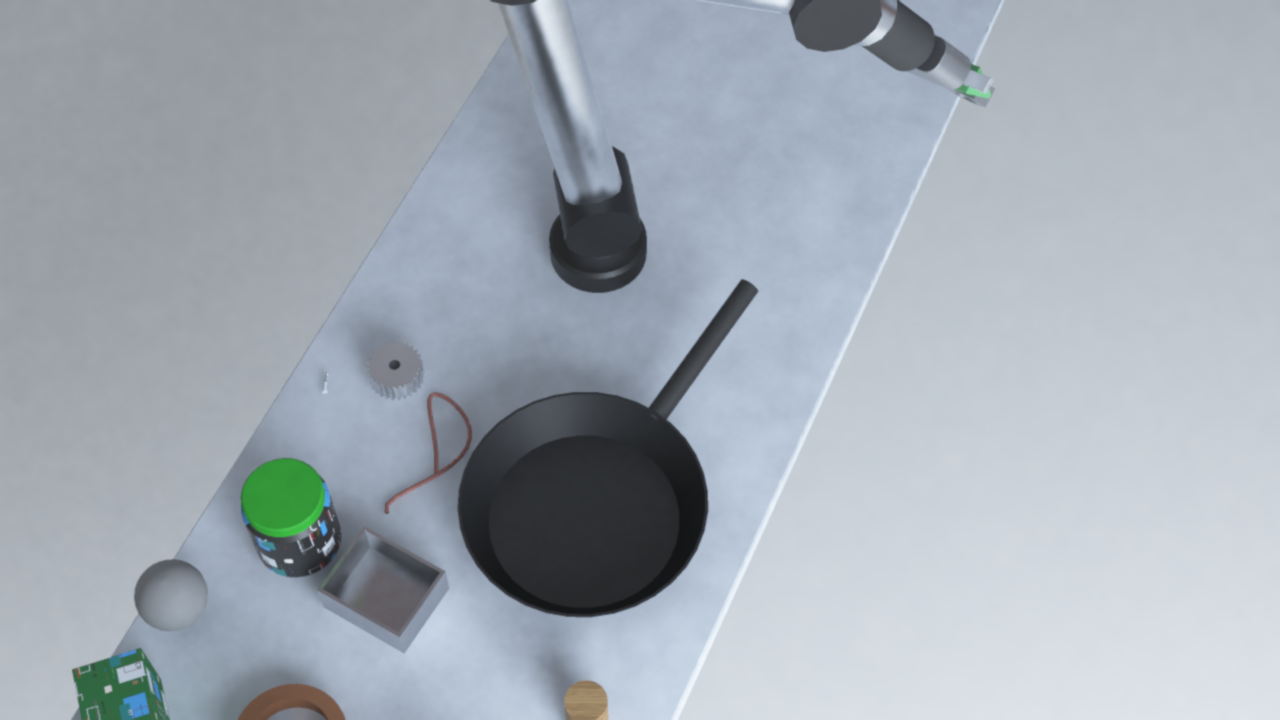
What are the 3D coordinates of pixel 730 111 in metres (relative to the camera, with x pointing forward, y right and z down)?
(1.981, 0.102, -0.280)

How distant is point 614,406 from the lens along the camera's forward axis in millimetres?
1744

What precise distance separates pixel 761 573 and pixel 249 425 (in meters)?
0.744

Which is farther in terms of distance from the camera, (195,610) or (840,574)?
(840,574)

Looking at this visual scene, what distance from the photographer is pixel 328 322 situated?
6.022 ft

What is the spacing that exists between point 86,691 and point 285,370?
1004 mm

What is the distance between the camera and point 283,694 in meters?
1.603

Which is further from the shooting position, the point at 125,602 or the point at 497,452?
the point at 125,602

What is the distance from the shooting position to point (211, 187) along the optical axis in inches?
105.27

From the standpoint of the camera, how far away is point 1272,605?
233.3 centimetres

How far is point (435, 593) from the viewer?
165.1cm

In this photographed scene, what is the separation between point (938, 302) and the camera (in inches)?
101.35

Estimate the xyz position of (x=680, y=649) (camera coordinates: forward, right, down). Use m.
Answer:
(1.652, 0.038, 0.272)

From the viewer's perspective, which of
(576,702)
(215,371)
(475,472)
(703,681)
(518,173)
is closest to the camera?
(576,702)

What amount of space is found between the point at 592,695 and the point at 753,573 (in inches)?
31.57

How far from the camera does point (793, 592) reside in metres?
2.339

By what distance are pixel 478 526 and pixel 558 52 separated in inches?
18.19
